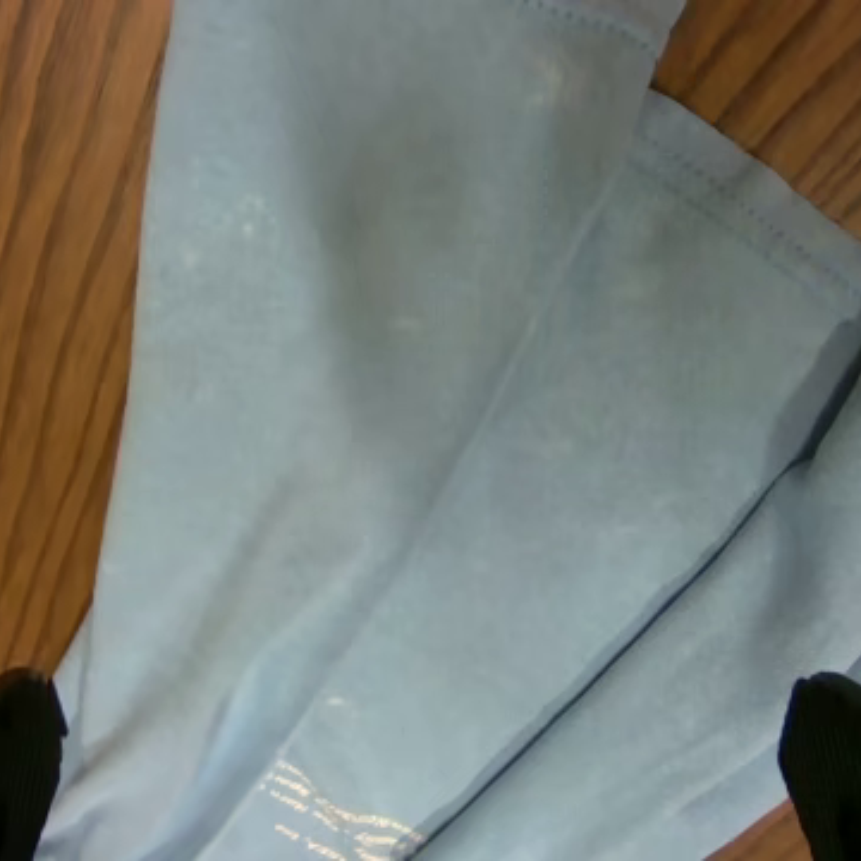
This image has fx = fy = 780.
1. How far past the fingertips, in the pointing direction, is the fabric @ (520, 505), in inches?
Roughly 4.4 in.
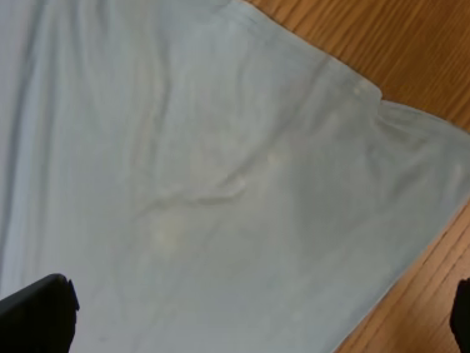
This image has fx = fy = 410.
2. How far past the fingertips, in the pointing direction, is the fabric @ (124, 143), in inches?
Roughly 9.4 in.
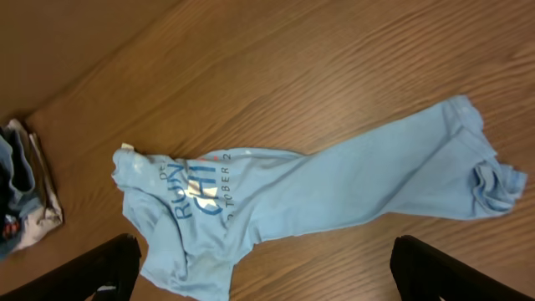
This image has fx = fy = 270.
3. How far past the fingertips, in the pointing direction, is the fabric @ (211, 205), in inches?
Roughly 12.8 in.
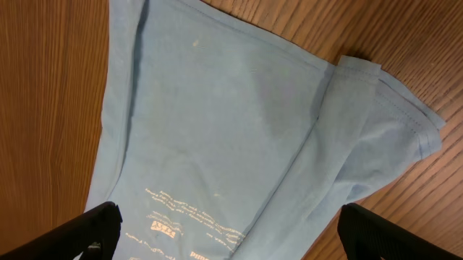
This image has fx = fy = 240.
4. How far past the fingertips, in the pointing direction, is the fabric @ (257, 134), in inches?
Roughly 6.1 in.
